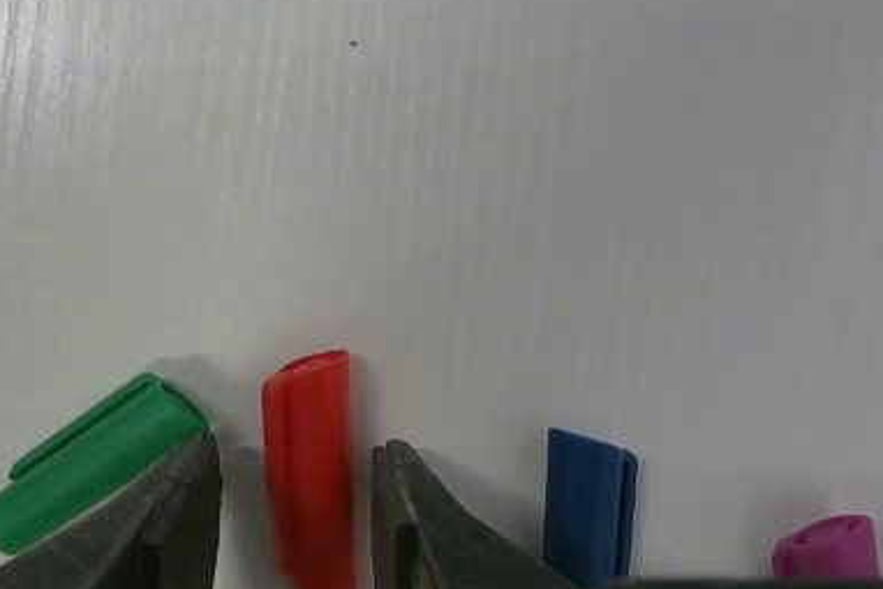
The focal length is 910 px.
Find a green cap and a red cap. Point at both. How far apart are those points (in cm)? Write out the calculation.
Green cap: at (109, 444), depth ≈ 14.8 cm
Red cap: at (303, 398), depth ≈ 14.5 cm
Difference across the image ≈ 3.3 cm
Depth difference = 14.8 − 14.5 = 0.3 cm
Total distance = √(difference across the image² + depth difference²) = √(3.3² + 0.3²) = 3.3 cm
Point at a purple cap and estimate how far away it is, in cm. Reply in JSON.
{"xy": [833, 548], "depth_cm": 13.4}
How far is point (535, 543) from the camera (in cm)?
14.9
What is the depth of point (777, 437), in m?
0.14
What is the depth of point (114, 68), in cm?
15.2
